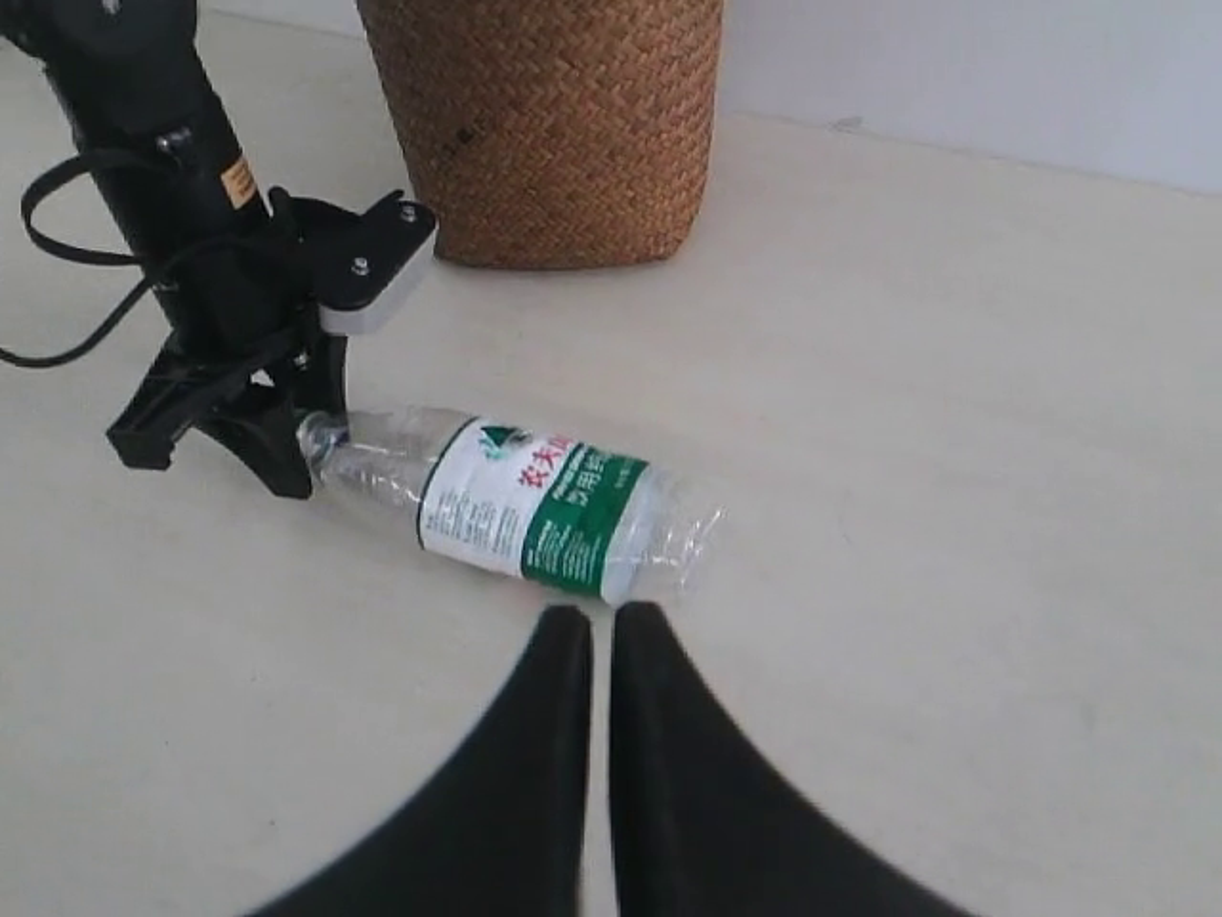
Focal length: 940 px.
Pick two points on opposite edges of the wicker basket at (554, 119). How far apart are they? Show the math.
Actual size ≈ 18.6 cm
Edge pixels: (400, 134), (711, 134)
Apparent size = 711 − 400 = 311 px
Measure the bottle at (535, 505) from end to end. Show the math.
Actual size ≈ 20.2 cm
Edge pixels: (298, 437), (702, 553)
Apparent size = √((702 − 298)² + (553 − 437)²) = 420 px
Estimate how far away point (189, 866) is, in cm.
35.8
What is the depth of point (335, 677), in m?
0.409
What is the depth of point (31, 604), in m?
0.447
